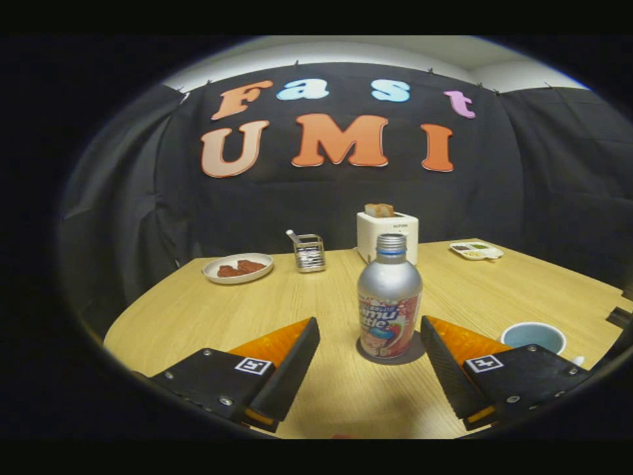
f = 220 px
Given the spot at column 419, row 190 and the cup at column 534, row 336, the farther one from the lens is the spot at column 419, row 190.
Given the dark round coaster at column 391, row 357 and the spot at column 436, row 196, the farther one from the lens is the spot at column 436, row 196.
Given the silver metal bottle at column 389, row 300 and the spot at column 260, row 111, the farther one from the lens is the spot at column 260, row 111.
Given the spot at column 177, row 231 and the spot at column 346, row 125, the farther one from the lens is the spot at column 177, row 231.
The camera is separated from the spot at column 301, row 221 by 773mm.
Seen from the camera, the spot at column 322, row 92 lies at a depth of 649mm.
